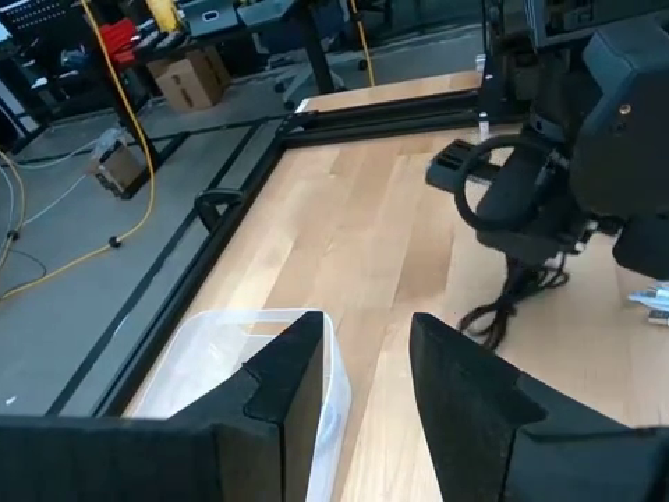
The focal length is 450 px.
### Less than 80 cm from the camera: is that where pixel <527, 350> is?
Yep

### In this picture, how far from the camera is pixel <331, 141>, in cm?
Roughly 75.3 cm

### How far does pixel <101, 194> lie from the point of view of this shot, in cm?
Roughly 363.9 cm

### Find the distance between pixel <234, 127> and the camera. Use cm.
Roughly 377.6 cm

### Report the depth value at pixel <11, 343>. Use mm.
Roughly 2446 mm

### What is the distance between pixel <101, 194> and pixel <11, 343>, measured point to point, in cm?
Roughly 154.7 cm

